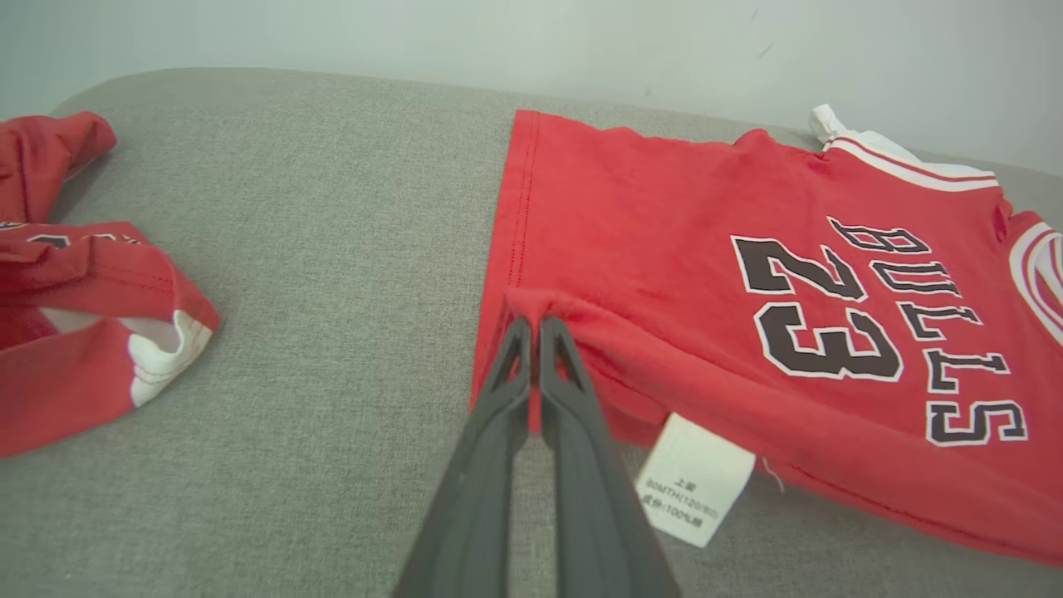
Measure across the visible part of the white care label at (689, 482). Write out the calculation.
Real span ≈ 3.0 cm
Opposite edges: (663, 532), (715, 435)
Span in pixels = √((715 - 663)² + (532 - 435)²) = 110 px
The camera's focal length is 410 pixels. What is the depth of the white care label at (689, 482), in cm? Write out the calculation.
Depth = focal length · real span / span in pixels = 410 · 3.0 / 110 = 11.2 cm
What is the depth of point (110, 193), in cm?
21.4
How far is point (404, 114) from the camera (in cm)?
28.4
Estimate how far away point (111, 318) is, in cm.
13.9
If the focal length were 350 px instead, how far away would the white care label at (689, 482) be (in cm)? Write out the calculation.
Depth = focal length · real span / span in pixels = 350 · 3.0 / 110 = 9.5 cm
